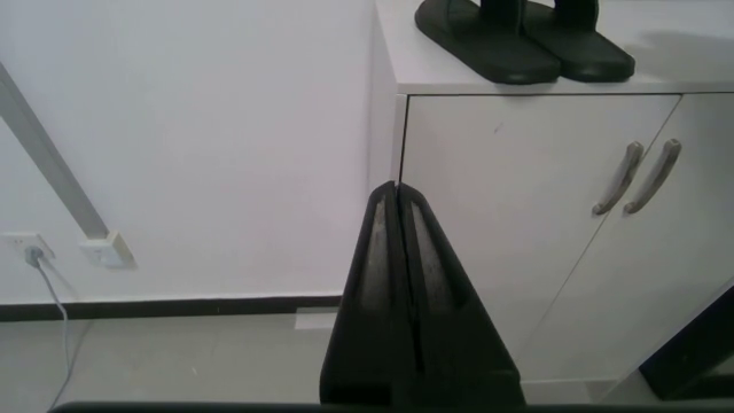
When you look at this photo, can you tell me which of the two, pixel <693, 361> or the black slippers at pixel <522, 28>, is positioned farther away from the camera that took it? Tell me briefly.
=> The more distant is pixel <693, 361>.
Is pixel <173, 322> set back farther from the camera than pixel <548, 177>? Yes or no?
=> yes
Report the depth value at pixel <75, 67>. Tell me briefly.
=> 0.481 meters, roughly.
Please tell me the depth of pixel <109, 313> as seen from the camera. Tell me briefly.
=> Roughly 0.809 meters.
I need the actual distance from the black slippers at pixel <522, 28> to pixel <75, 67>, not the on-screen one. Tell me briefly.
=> Around 0.540 meters.
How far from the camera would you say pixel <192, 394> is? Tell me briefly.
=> Maybe 0.716 meters.
